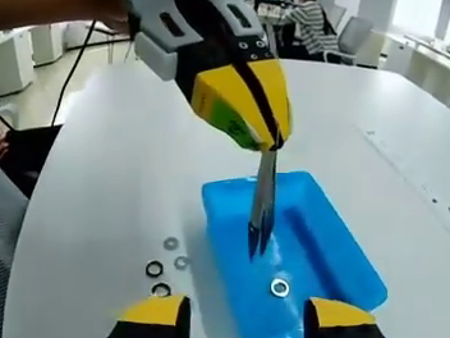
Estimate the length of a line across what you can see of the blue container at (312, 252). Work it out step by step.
Physical span ≈ 12.7 cm
Edge pixels: (222, 274), (348, 231)
Span in the image = √((348 − 222)² + (274 − 231)²) = 133 px
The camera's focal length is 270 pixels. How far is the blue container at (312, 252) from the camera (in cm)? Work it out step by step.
Depth = focal length × physical span ÷ span in the image = 270 × 12.7 ÷ 133 = 25.8 cm
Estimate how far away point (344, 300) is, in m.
0.23
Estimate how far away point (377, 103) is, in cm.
65.9
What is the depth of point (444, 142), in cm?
54.9
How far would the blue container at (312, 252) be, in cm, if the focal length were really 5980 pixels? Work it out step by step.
Depth = focal length × physical span ÷ span in the image = 5980 × 12.7 ÷ 133 = 571.0 cm
